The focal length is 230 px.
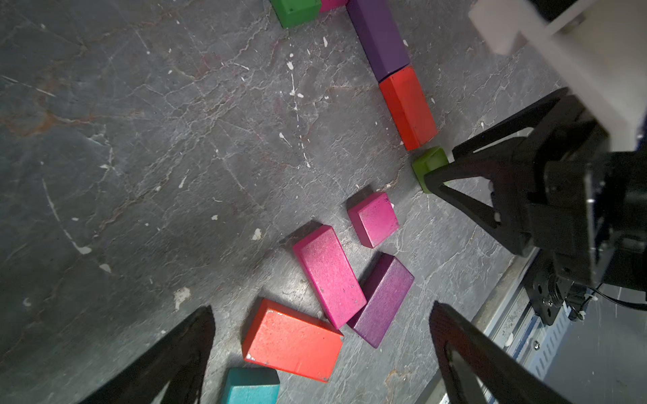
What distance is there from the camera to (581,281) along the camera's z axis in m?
0.106

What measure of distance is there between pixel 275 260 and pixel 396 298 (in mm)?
100

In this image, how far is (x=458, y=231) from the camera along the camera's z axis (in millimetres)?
232

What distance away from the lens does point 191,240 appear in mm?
133

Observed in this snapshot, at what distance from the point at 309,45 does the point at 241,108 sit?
0.233ft

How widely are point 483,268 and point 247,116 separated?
27.5cm

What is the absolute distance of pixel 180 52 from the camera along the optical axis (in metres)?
0.134

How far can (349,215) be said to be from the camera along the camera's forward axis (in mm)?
178

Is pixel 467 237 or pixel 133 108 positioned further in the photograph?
pixel 467 237

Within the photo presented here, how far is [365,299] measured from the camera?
16.5 centimetres

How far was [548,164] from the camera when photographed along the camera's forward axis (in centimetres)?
9.6

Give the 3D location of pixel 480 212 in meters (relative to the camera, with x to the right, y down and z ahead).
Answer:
(0.108, 0.012, 0.154)

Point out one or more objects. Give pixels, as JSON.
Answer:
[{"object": "green block", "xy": [295, 11]}]

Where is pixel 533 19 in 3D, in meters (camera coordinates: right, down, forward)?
(0.088, -0.068, 0.094)

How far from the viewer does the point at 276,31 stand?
0.159 metres

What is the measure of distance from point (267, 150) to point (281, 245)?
0.062 m

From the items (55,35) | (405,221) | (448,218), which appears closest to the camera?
(55,35)

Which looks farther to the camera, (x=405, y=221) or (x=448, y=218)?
(x=448, y=218)
